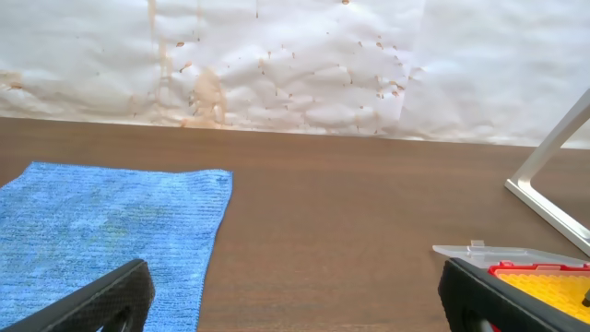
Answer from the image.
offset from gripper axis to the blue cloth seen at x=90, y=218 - left: 0.25 m, down: 0.14 m
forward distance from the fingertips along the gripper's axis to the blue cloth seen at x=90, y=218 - 0.20 m
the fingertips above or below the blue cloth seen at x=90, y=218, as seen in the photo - below
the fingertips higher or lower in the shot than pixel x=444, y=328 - higher
